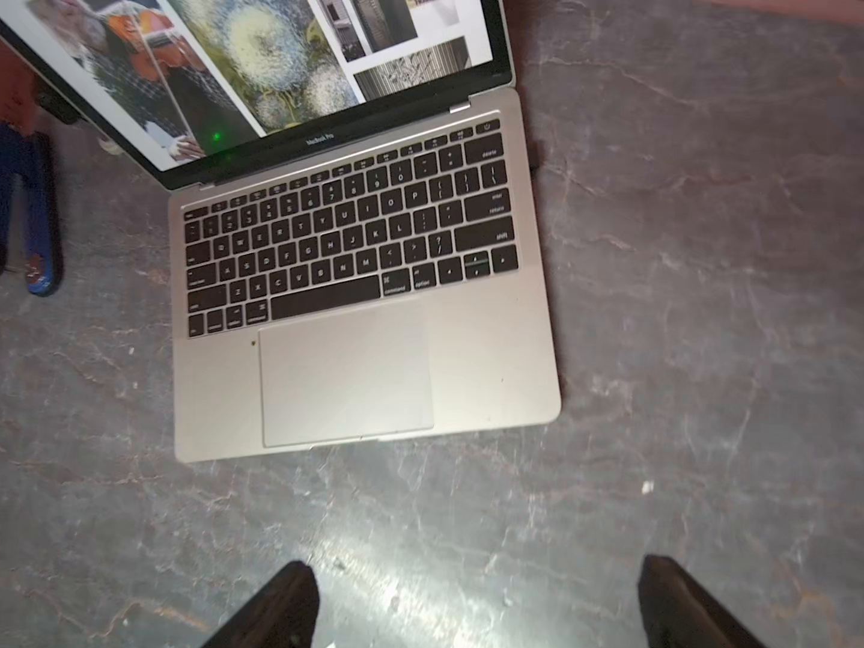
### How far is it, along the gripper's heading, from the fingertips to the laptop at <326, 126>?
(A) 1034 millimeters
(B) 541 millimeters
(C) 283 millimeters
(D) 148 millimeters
C

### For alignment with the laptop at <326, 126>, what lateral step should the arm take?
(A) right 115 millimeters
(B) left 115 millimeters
B

